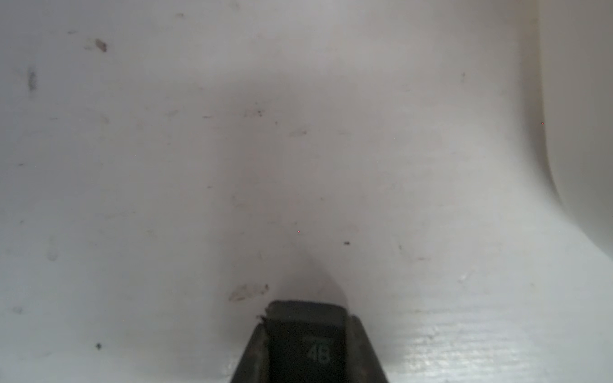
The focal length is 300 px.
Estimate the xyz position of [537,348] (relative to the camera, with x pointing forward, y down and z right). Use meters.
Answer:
(0.099, 0.044, 0.070)

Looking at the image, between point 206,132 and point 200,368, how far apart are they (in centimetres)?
7.3

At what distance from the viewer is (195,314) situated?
0.339 feet

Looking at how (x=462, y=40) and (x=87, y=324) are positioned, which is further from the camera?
(x=87, y=324)

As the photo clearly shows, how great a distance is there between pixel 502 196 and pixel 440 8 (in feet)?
0.178

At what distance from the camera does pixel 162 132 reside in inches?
3.68

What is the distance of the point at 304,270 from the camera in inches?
3.92

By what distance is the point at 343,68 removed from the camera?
88 millimetres

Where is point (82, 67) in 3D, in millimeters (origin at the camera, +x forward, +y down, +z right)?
(91, -36, -70)

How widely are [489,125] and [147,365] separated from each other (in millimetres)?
129

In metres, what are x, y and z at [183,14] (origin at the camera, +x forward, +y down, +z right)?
(0.087, -0.050, -0.037)

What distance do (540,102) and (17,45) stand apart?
0.159 metres

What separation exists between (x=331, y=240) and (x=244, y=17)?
0.226ft

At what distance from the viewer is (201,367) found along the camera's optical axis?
0.348 feet

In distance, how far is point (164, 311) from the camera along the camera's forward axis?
103 millimetres

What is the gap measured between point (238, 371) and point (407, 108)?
0.258 feet

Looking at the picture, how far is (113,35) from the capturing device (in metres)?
0.089

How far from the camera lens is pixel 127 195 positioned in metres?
0.097

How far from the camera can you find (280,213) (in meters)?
0.097
